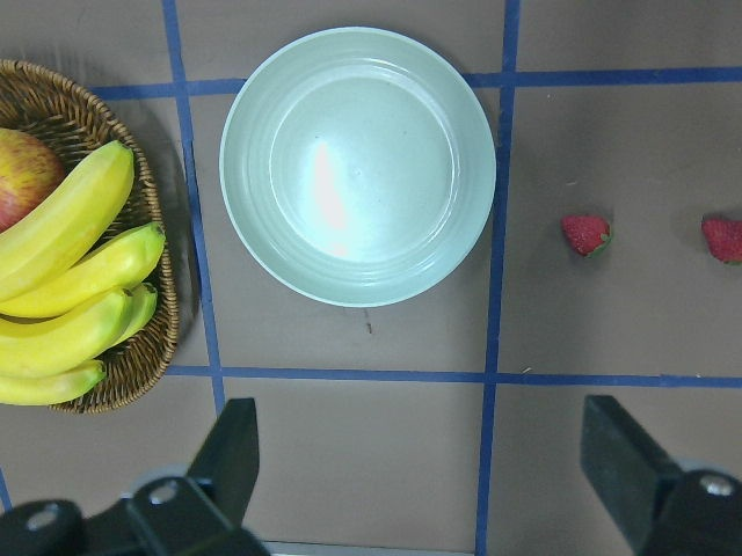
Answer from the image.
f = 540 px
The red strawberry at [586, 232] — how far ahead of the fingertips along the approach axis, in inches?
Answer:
To be level with the red strawberry at [586, 232], the gripper must still advance 9.5 in.
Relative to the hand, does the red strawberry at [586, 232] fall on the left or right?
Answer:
The lateral correction needed for the red strawberry at [586, 232] is to the right.
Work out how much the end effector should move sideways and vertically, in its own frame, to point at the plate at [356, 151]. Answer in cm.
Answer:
The in-plane displacement from the gripper axis to the plate at [356, 151] amounts to 3.5 cm left and 7.9 cm up.
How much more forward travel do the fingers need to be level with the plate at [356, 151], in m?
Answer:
Along the gripper's pointing direction, the plate at [356, 151] lies ahead of the fingertips by 0.263 m.
